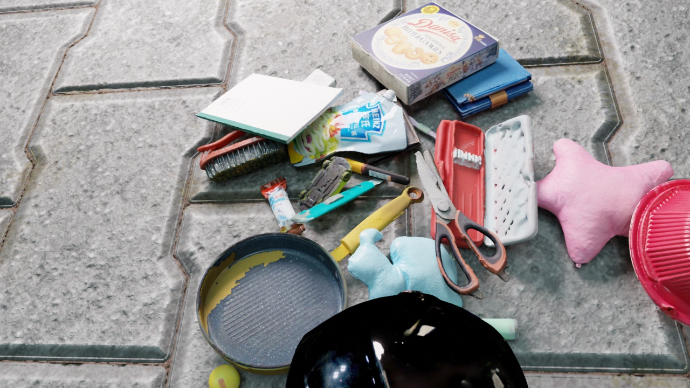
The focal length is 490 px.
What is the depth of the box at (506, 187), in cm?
71.6
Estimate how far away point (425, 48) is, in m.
0.82
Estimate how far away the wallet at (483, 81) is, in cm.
82.4
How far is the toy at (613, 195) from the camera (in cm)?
68.0
